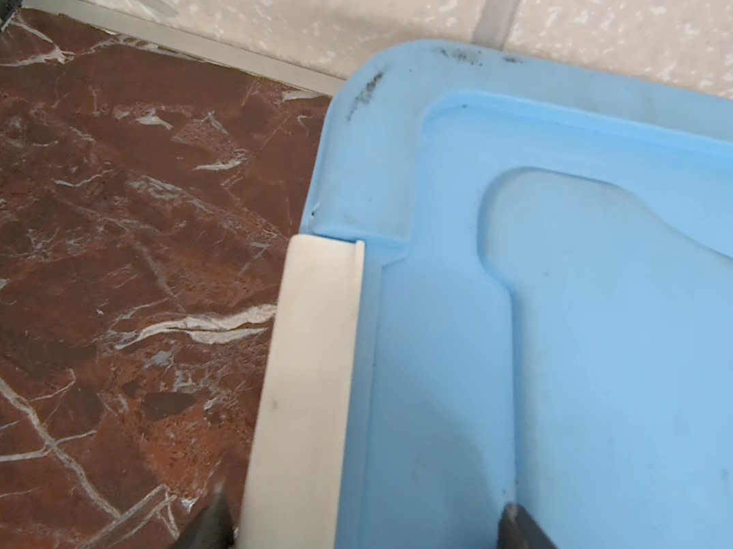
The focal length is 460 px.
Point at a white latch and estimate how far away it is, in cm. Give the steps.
Pixel: (305, 429)
Edge pixels: (250, 456), (342, 468)
Apparent size = sqrt((342 - 250)^2 + (468 - 456)^2) = 93 px
True size: about 1.8 cm
Distance = focal length * true size / apparent size = 460 * 1.8 / 93 = 8.9 cm
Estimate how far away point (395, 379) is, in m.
0.105
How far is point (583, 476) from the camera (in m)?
0.104
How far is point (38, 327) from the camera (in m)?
0.268
